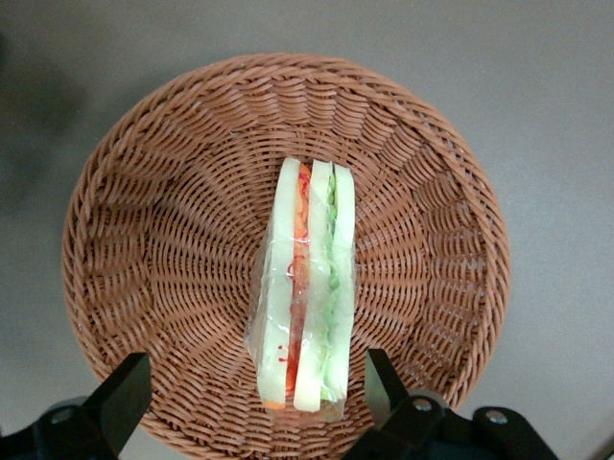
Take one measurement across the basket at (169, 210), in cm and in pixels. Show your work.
Physical size ≈ 28.6 cm
Edge pixels: (62, 256), (508, 256)
Size in pixels = 508 - 62 = 446 px
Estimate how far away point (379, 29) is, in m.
0.26
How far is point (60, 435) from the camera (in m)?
0.09
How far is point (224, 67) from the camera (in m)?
0.22
